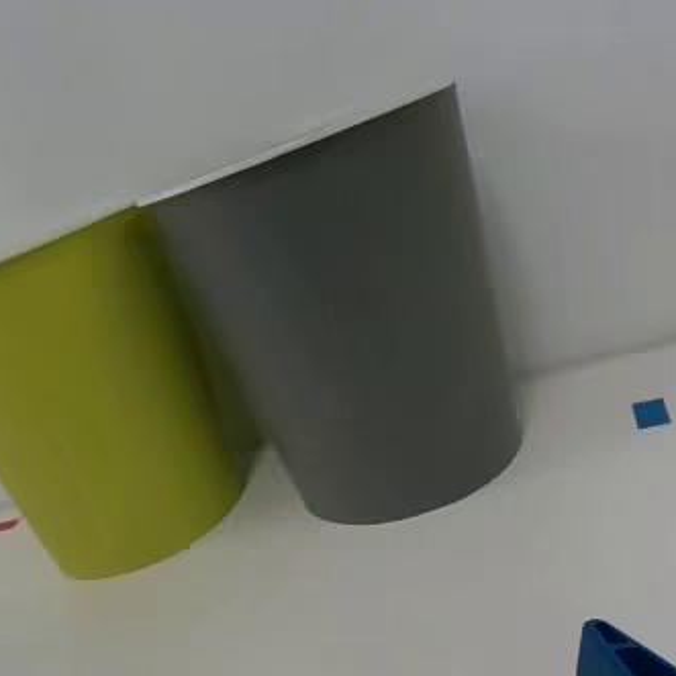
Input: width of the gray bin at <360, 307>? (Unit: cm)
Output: 15.7 cm
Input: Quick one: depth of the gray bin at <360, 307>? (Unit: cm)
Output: 43.3 cm
